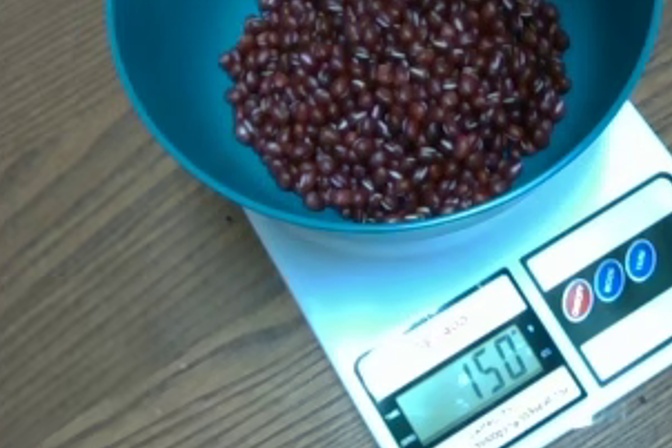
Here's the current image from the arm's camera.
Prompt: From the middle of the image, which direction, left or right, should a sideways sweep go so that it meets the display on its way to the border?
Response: Right.

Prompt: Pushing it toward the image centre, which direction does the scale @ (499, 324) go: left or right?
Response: Left.

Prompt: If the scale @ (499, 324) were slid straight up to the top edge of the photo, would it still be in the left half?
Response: No.

